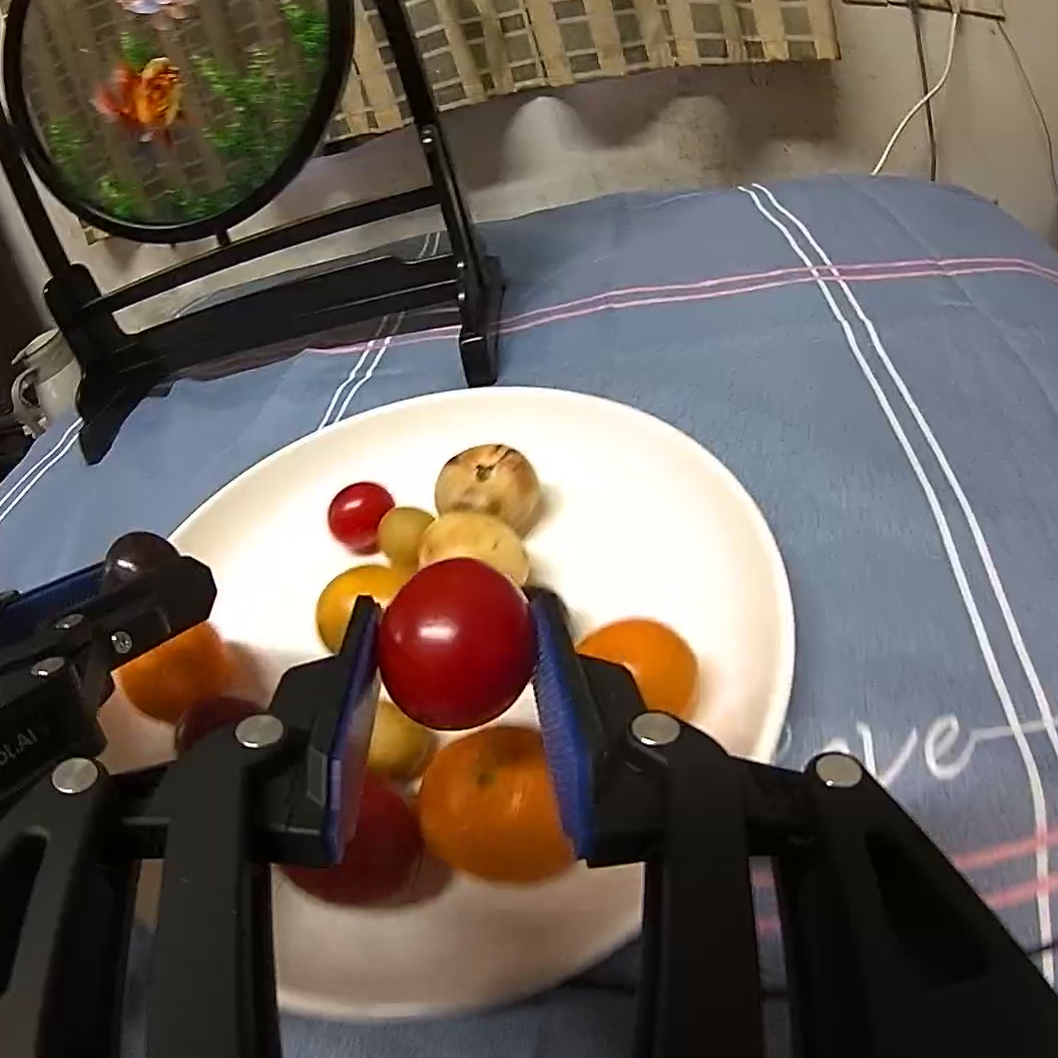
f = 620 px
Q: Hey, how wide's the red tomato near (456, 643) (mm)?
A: Approx. 27 mm.
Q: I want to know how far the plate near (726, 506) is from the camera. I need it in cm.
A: Approx. 19.1 cm.
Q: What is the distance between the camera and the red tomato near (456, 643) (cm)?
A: Approx. 10.0 cm.
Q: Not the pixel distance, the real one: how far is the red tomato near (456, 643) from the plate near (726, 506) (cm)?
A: Approx. 12.9 cm.
